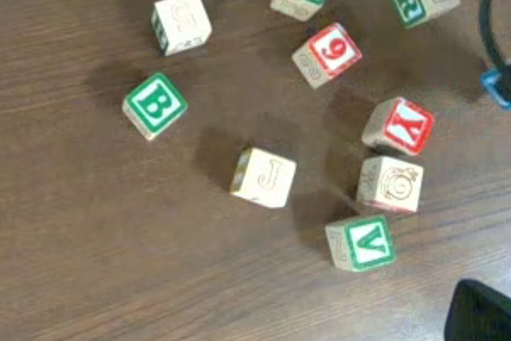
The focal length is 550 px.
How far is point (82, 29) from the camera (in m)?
0.386
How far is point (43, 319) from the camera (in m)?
0.346
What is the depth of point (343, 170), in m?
0.395
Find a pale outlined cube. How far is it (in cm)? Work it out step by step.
Pixel: (265, 175)
Endpoints: (236, 168), (289, 186)
Size in the image = sqrt((289 - 236)^2 + (186 - 168)^2) = 56 px
True size ≈ 3.6 cm
Depth = focal length * true size / size in the image = 550 * 3.6 / 56 = 35.4 cm
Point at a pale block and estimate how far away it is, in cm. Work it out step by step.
Pixel: (389, 185)
Endpoints: (360, 177), (419, 190)
Size in the image = sqrt((419 - 360)^2 + (190 - 177)^2) = 60 px
True size ≈ 3.9 cm
Depth = focal length * true size / size in the image = 550 * 3.9 / 60 = 35.8 cm
